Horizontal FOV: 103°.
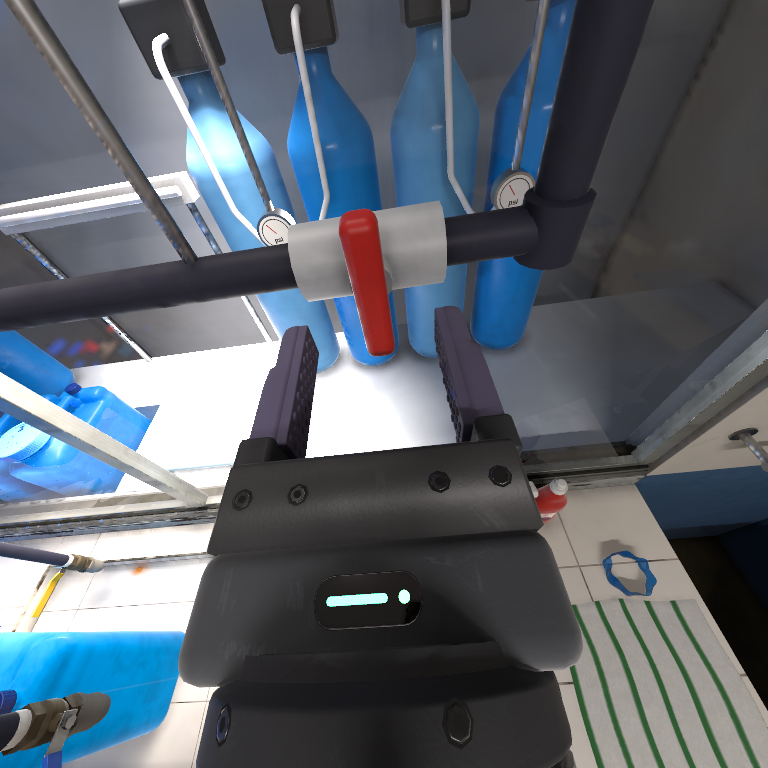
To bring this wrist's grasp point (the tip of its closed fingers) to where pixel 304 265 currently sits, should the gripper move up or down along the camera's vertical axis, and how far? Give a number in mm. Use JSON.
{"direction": "up", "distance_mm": 39}

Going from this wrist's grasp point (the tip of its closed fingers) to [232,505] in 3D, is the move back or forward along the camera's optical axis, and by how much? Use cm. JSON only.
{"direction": "back", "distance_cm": 6.1}

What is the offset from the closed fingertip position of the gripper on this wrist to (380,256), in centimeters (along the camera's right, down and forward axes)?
(0.3, -3.1, -0.2)

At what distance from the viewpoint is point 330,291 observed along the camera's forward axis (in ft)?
0.550

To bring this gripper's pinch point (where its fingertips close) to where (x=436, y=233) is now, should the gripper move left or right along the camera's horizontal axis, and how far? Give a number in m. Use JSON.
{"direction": "right", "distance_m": 0.031}

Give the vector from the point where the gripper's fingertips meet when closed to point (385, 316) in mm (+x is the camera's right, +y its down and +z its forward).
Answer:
(5, -11, 20)

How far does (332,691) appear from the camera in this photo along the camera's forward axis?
3.9 centimetres

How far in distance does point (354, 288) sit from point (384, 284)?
0.014m

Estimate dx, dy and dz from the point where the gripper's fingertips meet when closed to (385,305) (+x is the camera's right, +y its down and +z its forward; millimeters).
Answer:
(5, -15, 16)

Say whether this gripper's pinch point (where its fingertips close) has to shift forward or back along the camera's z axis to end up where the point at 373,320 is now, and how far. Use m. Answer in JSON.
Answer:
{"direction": "forward", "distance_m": 0.020}

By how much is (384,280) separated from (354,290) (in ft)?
0.047

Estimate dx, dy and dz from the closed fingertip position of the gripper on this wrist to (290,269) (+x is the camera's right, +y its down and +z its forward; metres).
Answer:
(-0.047, -0.040, 0.036)

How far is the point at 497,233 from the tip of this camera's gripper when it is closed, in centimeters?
8.9

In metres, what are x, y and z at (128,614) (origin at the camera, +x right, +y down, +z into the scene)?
(-0.684, 0.617, 0.806)

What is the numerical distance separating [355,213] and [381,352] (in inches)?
2.74

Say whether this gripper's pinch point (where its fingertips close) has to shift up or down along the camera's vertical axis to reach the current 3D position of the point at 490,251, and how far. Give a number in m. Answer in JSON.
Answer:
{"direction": "up", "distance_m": 0.049}

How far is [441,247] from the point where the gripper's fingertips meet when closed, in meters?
0.061

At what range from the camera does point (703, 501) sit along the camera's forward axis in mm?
955

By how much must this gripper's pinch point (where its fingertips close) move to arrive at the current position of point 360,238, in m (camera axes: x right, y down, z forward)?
(-0.005, -0.034, -0.011)

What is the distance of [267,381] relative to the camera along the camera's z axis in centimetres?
10.5
